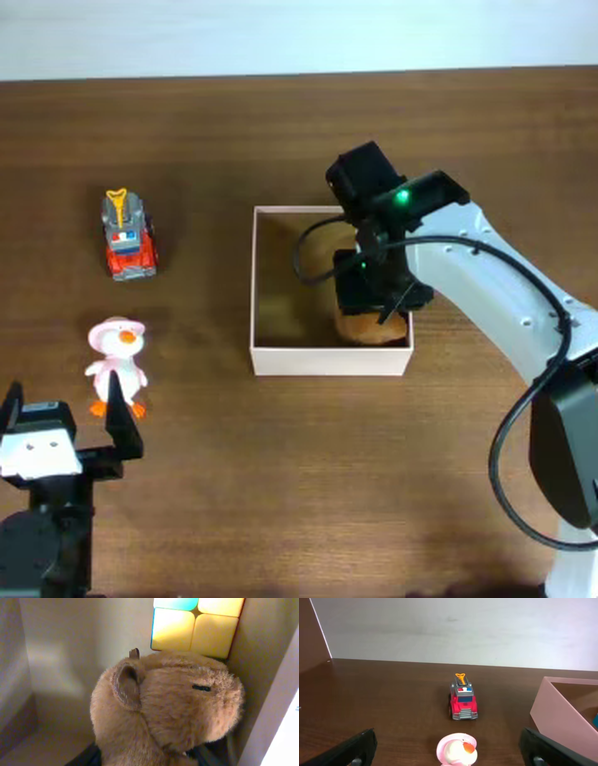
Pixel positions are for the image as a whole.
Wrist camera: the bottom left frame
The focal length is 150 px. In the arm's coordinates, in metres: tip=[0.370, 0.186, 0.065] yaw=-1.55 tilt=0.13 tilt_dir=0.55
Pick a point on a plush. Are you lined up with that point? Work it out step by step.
Plush: pixel (173, 710)
Spot straight below the gripper: (153, 692)
Error right in the image ≈ 0.013 m
Error up in the image ≈ 0.029 m, after correcting for the viewing angle (in raw pixels, the point is below the landing spot)
Image right, in the arm's axes = (cos(yaw), sin(yaw)) = (cos(-1.55), sin(-1.55)) = (0.021, -1.000)
Image up, in the arm's axes = (-sin(yaw), cos(yaw)) = (1.000, 0.021)
Move = error right × image right + error up × image up = 0.013 × (0.021, -1.000) + 0.029 × (1.000, 0.021) = (0.029, -0.012) m
Goal = tip + move = (0.370, 0.186) + (0.029, -0.012) = (0.399, 0.174) m
Length of the move = √(0.029² + (-0.012)²) = 0.031 m
Lined up (within 0.02 m)? 0.031 ≥ 0.02, so no
